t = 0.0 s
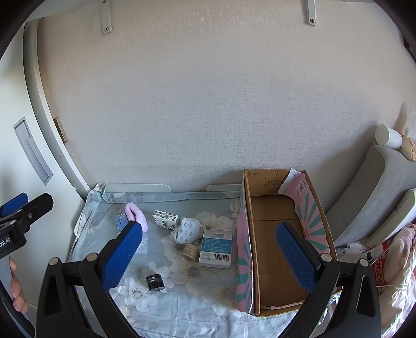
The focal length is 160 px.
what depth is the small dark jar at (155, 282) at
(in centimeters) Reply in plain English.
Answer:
Around 25.3 cm.
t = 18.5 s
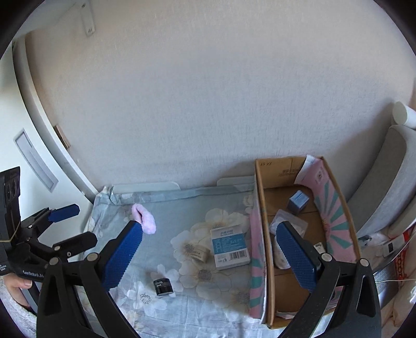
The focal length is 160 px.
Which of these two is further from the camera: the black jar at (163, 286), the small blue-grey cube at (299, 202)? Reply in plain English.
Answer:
I think the small blue-grey cube.
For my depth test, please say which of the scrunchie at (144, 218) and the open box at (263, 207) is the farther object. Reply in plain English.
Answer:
The scrunchie is more distant.
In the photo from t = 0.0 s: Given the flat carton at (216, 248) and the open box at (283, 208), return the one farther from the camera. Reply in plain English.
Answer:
The open box is deeper.
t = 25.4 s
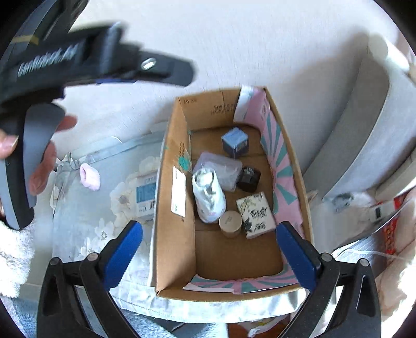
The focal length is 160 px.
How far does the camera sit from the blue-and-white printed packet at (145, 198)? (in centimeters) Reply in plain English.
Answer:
I'd estimate 26.8 cm.
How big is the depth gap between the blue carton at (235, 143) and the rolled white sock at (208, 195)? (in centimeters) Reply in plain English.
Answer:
Estimated 6.0 cm.
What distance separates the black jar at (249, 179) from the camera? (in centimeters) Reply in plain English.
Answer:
Roughly 24.0 cm from the viewpoint.
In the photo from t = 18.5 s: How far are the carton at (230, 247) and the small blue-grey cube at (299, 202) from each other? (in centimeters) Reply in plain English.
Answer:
Around 17.0 cm.
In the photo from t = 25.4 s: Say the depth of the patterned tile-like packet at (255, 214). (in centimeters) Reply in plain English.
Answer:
The camera is 22.0 cm from the patterned tile-like packet at (255, 214).
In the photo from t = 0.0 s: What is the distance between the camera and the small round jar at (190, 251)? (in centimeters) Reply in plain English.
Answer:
Its depth is about 32.4 cm.
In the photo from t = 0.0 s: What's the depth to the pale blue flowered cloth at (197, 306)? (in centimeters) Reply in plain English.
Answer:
The depth is 24.0 cm.
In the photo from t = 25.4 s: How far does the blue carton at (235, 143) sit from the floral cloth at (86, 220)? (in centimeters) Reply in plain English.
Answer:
Looks like 38.6 cm.
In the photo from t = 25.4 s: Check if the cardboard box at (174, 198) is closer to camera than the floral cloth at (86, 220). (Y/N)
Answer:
Y
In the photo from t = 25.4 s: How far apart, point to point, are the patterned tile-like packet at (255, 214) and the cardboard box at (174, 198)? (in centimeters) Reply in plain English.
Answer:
Around 11.7 cm.
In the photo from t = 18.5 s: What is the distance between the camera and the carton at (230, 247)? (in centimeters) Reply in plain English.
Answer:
About 27.9 cm.
